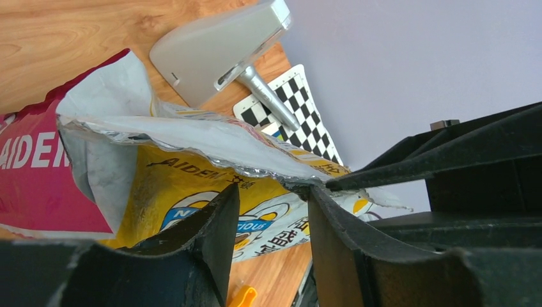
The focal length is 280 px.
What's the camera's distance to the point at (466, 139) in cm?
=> Around 12.0 cm.
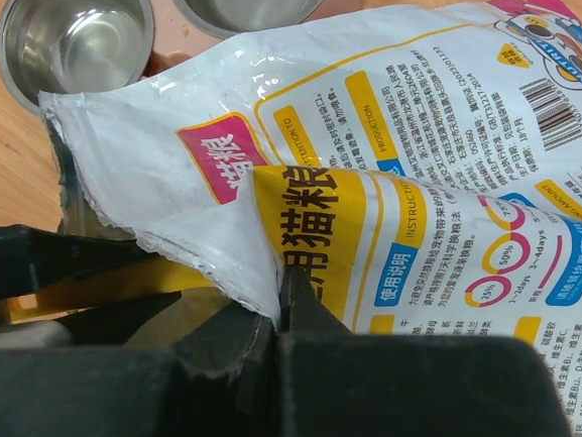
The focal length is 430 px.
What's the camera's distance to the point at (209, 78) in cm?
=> Around 18.3 cm.
